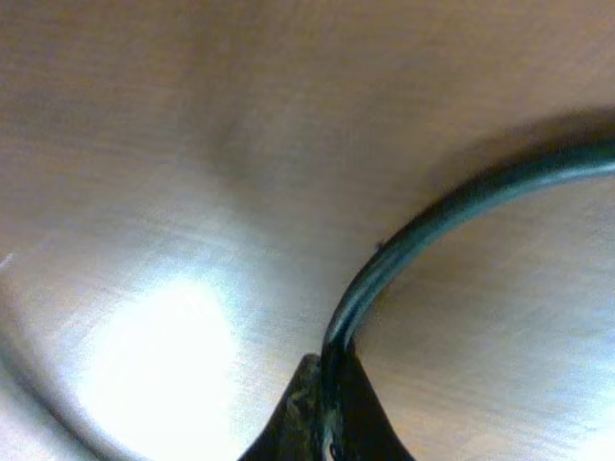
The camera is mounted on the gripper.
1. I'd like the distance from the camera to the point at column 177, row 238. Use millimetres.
100 mm
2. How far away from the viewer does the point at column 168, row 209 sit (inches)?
3.9 in
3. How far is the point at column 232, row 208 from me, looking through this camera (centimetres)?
9.2 cm
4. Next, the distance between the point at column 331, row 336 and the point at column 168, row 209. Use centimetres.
4.7 cm
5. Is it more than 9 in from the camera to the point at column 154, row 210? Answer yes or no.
No
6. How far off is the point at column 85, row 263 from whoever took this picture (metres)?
0.113 m
